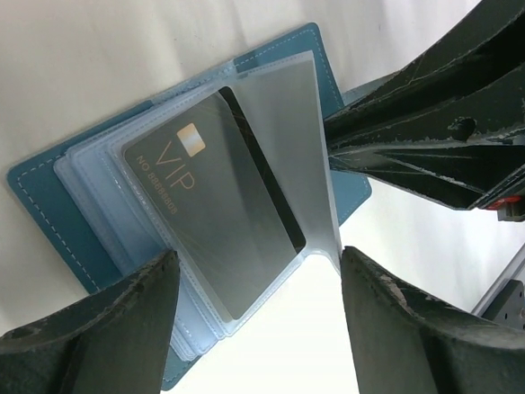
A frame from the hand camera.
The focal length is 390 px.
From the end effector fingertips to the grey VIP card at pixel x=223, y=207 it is 2.8 cm.
